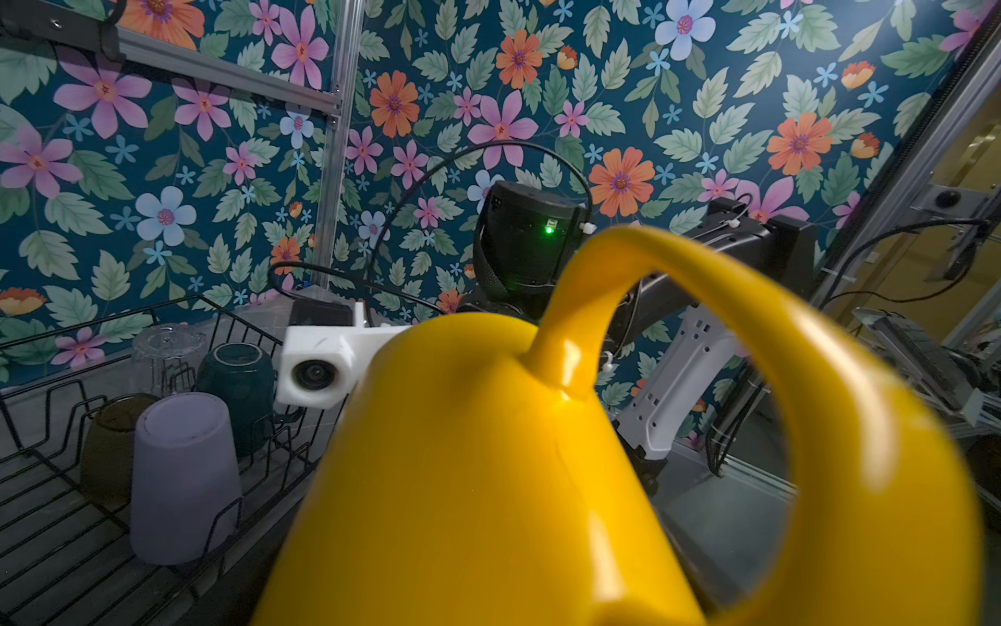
**Where in 3D space is the lilac tumbler, relative to the camera? Use the camera axes x forward, y right, z up and give the answer in cm.**
(28.7, -24.3, -12.2)

**Write the position of the dark green mug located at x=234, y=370 relative to the camera as x, y, z, in cm, using the axes x forward, y right, z up.**
(38.3, -26.9, -5.5)

